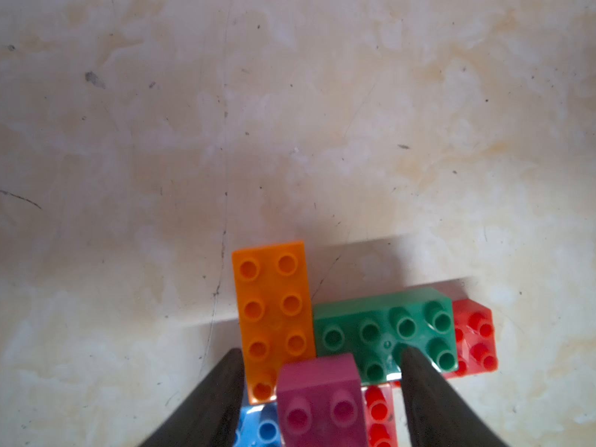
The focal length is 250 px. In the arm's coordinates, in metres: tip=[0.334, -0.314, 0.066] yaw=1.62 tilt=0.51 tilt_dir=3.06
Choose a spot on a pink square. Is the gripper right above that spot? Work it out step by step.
Pink square: at (320, 402)
Spot straight below the gripper: (320, 362)
Error right in the image ~ 0.000 m
Error up in the image ~ -0.010 m
Image right, in the arm's axes = (cos(yaw), sin(yaw)) = (cos(1.62), sin(1.62)) = (-0.049, 0.999)
Image up, in the arm's axes = (-sin(yaw), cos(yaw)) = (-0.999, -0.049)
Move = error right * image right + error up * image up = 0.000 * (-0.049, 0.999) + (-0.010) * (-0.999, -0.049) = (0.010, 0.000) m
New position = tip + move = (0.334, -0.314) + (0.010, 0.000) = (0.344, -0.314) m
Length of the move = sqrt(0.010**2 + 0.000**2) = 0.010 m
Lined up (within 0.02 m)? 0.010 < 0.02, so yes
